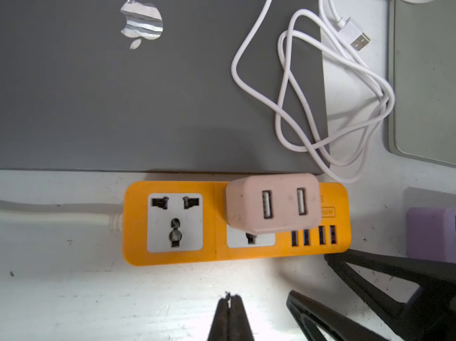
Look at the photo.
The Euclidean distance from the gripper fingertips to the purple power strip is 20 centimetres.
